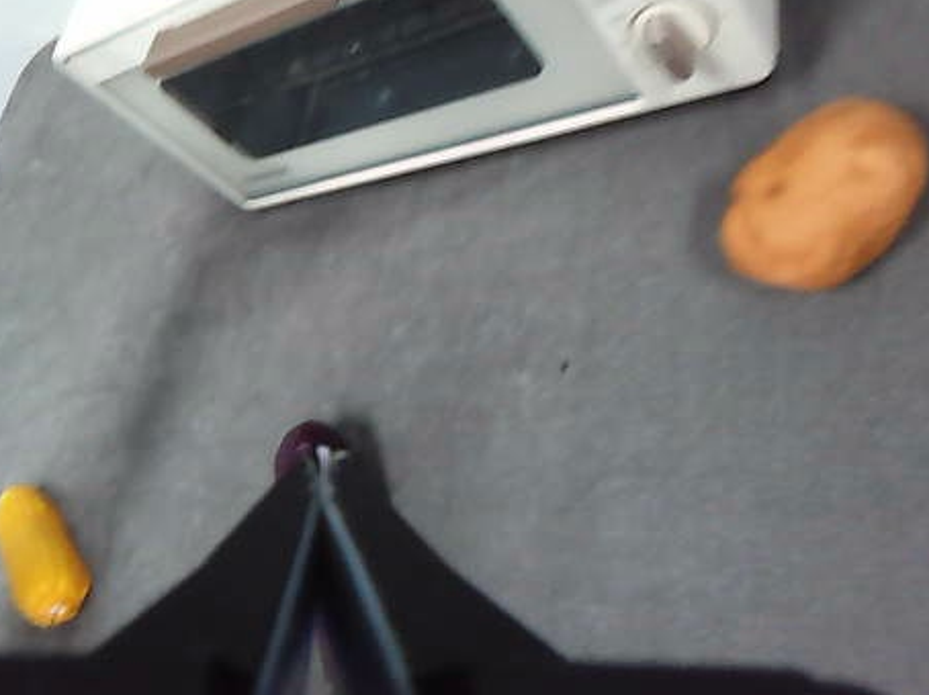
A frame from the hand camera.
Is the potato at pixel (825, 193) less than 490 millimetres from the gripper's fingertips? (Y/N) Y.
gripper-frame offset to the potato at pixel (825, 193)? Right by 204 millimetres, down by 24 millimetres and forward by 254 millimetres.
